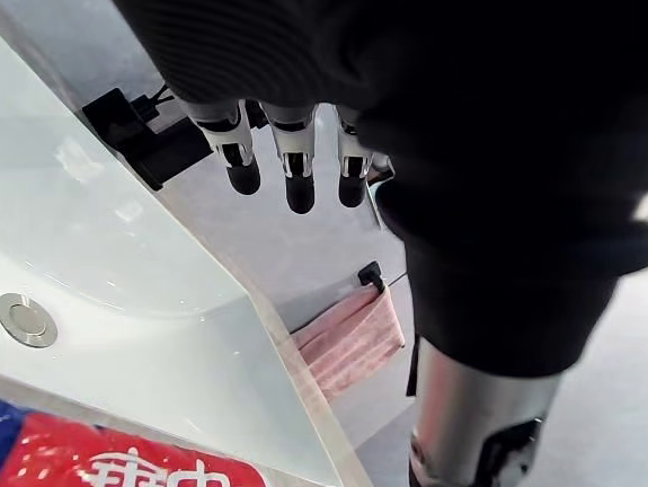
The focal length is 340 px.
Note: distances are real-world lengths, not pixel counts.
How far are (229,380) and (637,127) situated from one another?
1.355 ft

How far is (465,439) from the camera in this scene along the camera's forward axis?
72 millimetres

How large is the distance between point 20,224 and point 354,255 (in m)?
0.611

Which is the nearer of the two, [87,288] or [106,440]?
[106,440]

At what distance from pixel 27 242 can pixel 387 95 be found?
15.42 inches

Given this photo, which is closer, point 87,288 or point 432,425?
point 432,425

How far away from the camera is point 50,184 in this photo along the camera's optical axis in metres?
0.327

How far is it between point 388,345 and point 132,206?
711 mm

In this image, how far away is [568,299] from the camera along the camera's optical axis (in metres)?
0.053

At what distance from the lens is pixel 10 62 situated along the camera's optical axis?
276 millimetres

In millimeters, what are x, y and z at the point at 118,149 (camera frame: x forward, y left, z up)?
(386, 223, 102)

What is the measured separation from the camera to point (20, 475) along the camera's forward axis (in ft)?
0.240

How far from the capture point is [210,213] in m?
0.568

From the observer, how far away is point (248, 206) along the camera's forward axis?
1.983 feet

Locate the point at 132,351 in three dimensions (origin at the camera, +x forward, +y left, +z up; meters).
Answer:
(0.361, 0.196, -0.111)

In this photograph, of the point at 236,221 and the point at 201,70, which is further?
the point at 236,221

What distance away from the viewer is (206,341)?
44.3cm
